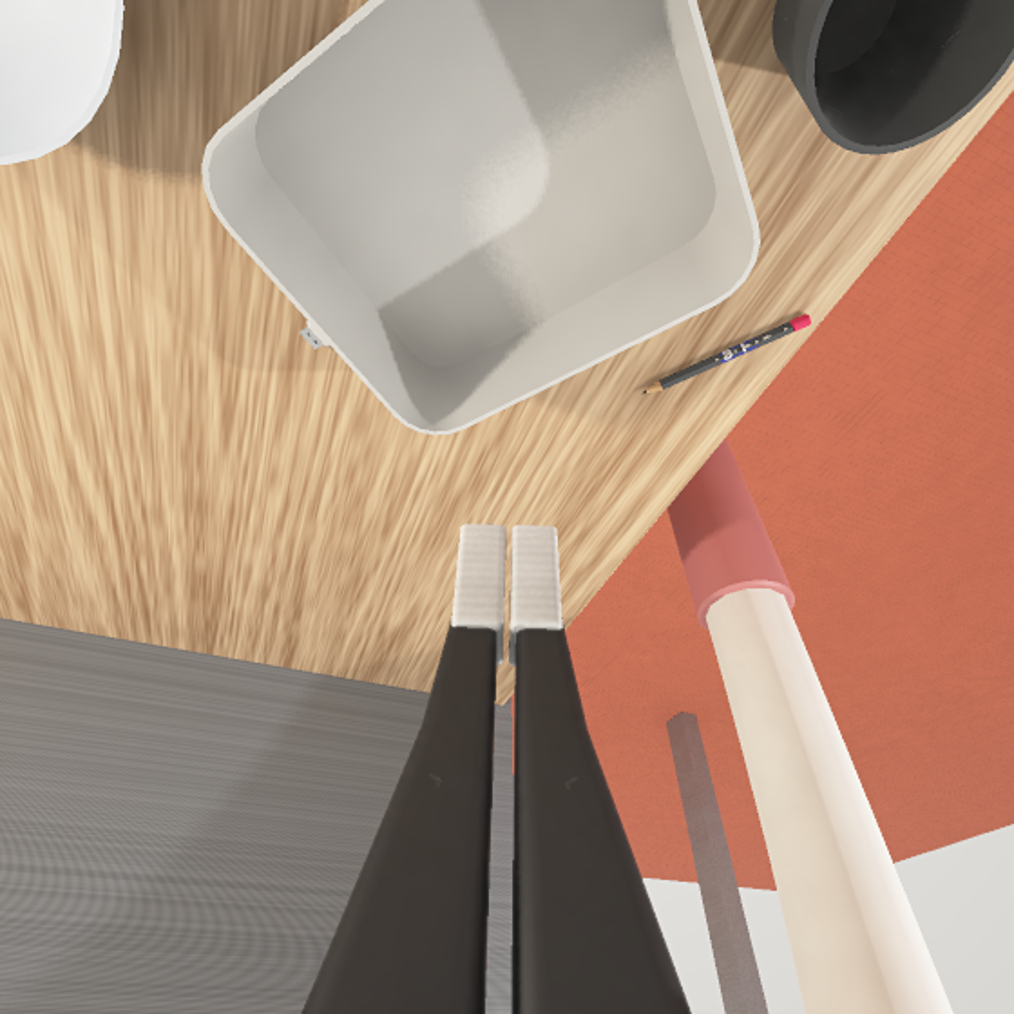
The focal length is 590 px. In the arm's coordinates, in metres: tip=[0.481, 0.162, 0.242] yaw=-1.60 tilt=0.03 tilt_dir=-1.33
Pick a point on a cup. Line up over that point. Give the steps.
Cup: at (891, 64)
Going straight down, the gripper lands at: (502, 143)
Gap right in the image ~ 0.170 m
Gap up in the image ~ 0.039 m
Image right, in the arm's axes = (cos(yaw), sin(yaw)) = (cos(-1.60), sin(-1.60)) = (-0.029, -1.000)
Image up, in the arm's axes = (-sin(yaw), cos(yaw)) = (1.000, -0.029)
Move = gap right * image right + gap up * image up = 0.170 * (-0.029, -1.000) + 0.039 * (1.000, -0.029) = (0.034, -0.171) m
Goal = tip + move = (0.481, 0.162) + (0.034, -0.171) = (0.515, -0.009) m
Distance to move = sqrt(0.034**2 + (-0.171)**2) = 0.174 m
Lined up already (within 0.02 m)? 0.174 >= 0.02, so no
